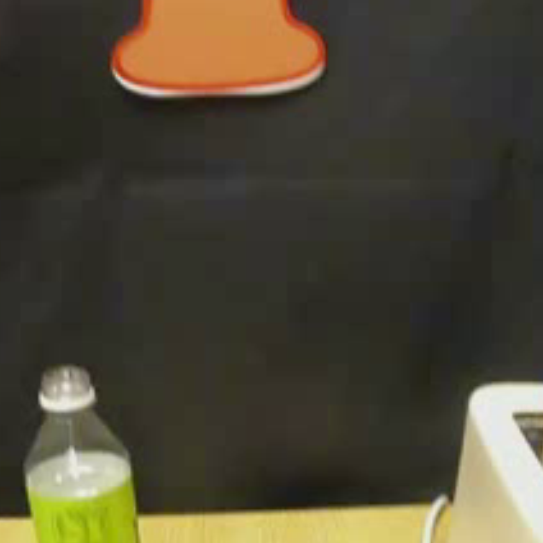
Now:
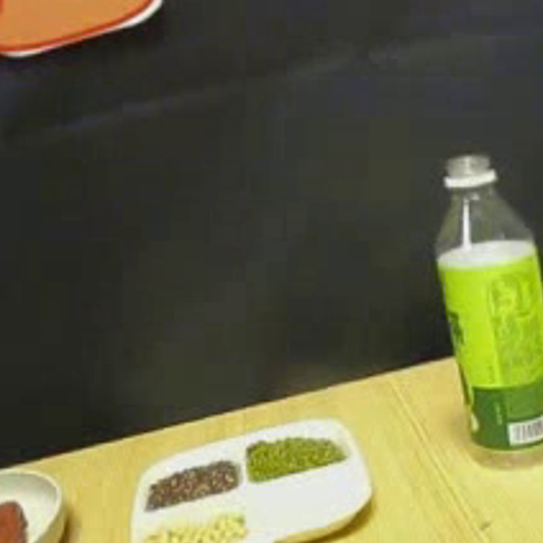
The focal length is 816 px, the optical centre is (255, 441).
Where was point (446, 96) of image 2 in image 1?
[201, 240]
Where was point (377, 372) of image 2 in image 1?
hidden
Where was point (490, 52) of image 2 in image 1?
[253, 198]
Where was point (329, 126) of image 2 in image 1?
[61, 256]
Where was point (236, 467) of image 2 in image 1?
out of view
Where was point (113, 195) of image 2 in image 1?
out of view
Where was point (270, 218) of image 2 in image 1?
out of view
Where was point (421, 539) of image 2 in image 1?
out of view
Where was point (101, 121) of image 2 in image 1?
out of view
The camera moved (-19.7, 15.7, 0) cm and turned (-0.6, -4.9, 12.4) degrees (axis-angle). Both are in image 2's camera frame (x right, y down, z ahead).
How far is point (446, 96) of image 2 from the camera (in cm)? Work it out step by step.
In image 1: (201, 240)
Lens distortion: too large to triangulate
Depth by eye ≈ 62.6 cm
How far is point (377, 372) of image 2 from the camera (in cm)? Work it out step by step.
In image 1: hidden, so can't triangulate
Depth by eye ≈ 74.2 cm
